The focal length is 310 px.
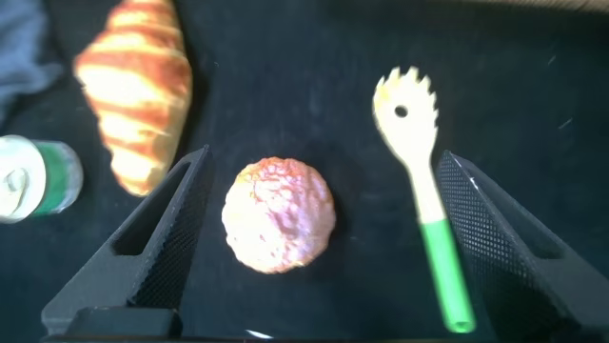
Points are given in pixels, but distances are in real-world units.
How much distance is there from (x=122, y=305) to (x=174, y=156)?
0.195 metres

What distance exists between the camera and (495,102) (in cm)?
19.8

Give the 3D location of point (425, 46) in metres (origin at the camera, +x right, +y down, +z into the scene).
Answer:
(0.082, -0.086, 0.205)

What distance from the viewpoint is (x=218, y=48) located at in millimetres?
236

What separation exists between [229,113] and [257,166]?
65 mm

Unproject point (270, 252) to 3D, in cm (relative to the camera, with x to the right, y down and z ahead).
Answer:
(-1.9, 4.6, 18.2)

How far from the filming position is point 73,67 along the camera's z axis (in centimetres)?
26.4

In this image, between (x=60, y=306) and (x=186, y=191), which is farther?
(x=186, y=191)

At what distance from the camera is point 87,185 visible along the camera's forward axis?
0.267 meters

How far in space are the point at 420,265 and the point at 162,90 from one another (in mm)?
215

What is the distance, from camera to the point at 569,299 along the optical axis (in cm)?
6.6

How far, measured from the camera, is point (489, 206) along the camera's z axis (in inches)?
3.62

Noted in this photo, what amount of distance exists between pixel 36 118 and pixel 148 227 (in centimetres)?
27.6

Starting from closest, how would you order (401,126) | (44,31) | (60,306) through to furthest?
(60,306)
(401,126)
(44,31)

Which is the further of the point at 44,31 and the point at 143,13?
the point at 44,31

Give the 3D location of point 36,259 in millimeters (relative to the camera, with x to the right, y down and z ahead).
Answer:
(-246, 78, 283)

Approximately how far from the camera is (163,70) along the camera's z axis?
0.213m

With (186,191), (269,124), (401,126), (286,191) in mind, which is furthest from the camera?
(269,124)

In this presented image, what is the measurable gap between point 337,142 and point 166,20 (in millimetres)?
154

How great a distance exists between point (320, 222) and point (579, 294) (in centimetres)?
12.7

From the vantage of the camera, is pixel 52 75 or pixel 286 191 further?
pixel 52 75

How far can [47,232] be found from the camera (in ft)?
0.916

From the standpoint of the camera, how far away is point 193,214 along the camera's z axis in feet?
0.348
